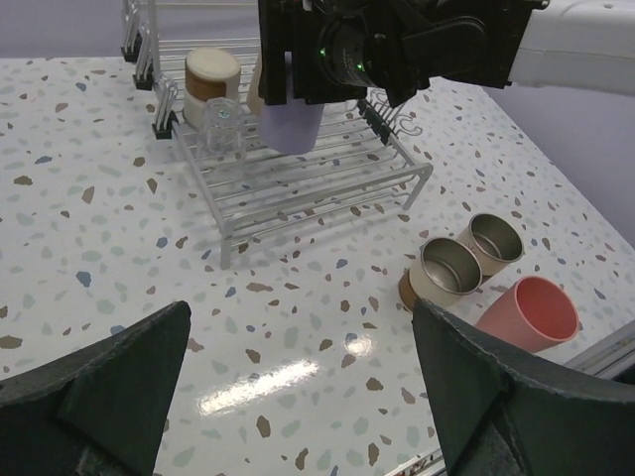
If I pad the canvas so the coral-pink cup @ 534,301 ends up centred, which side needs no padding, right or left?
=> left
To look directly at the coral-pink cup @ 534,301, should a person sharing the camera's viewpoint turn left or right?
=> right
